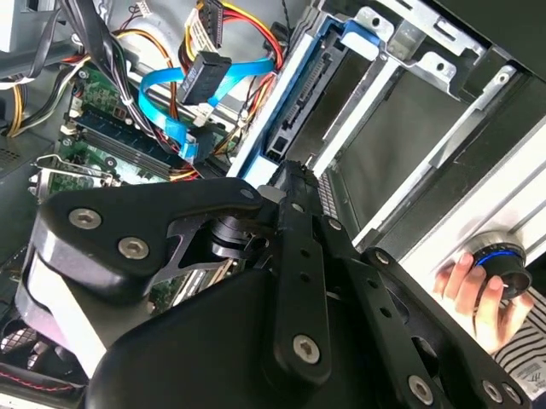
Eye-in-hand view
The camera is separated from the surface at (392, 380) by 6.5 cm.
Seen from the camera, the surface at (66, 123) lies at a depth of 30.5 cm.
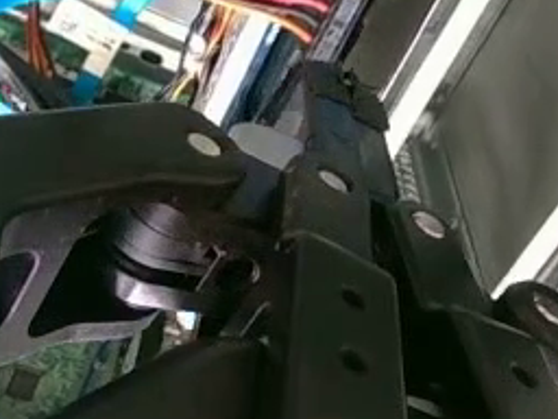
The camera is separated from the surface at (480, 36) by 34.0 cm.
Seen from the camera, the surface at (323, 262) lies at a depth of 9.5 cm.
